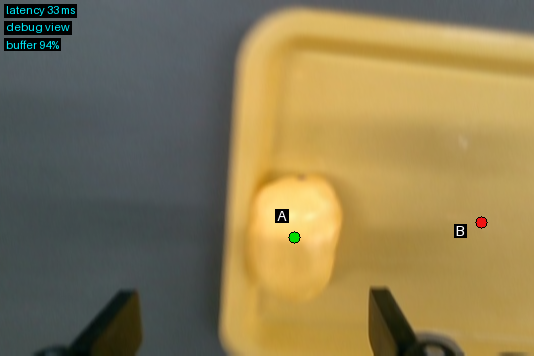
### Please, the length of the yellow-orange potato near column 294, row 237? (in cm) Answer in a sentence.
The actual length of the yellow-orange potato near column 294, row 237 is close to 8.6cm.

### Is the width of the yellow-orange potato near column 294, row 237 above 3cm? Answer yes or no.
yes

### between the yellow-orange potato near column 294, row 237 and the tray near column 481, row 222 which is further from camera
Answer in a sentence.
Of the yellow-orange potato near column 294, row 237 and the tray near column 481, row 222, the one farther from the camera is the tray.

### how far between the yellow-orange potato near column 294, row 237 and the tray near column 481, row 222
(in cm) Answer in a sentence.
The vector from the yellow-orange potato near column 294, row 237 to the tray near column 481, row 222 has a length of 15.6cm.

